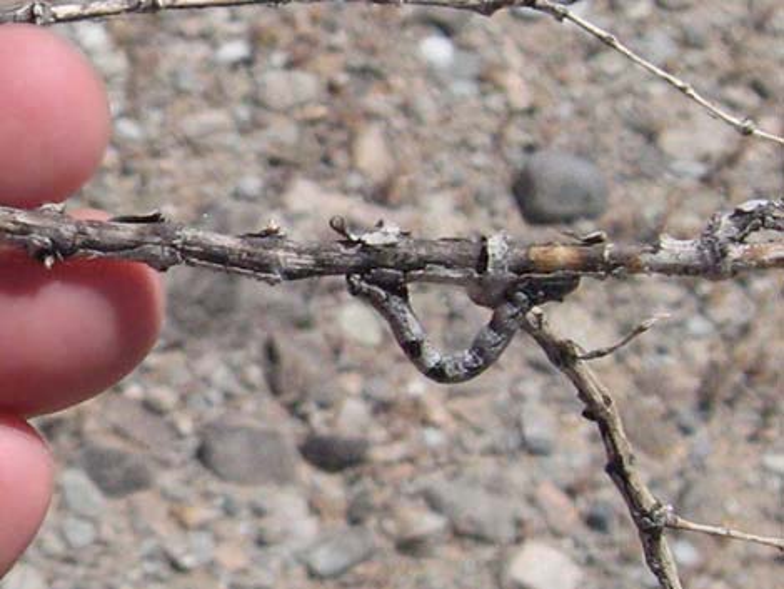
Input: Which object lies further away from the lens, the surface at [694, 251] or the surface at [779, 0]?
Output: The surface at [779, 0].
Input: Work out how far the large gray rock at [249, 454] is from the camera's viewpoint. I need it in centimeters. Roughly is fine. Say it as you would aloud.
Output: Fifty-nine centimetres.
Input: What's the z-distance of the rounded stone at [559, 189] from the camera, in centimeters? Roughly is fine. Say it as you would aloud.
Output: Sixty-five centimetres.
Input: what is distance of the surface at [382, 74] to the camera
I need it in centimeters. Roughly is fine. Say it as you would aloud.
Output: Sixty-seven centimetres.
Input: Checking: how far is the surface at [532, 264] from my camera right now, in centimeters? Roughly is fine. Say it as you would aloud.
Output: Forty-three centimetres.
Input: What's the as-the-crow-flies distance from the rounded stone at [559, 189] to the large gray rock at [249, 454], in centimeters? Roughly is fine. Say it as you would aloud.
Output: Thirteen centimetres.
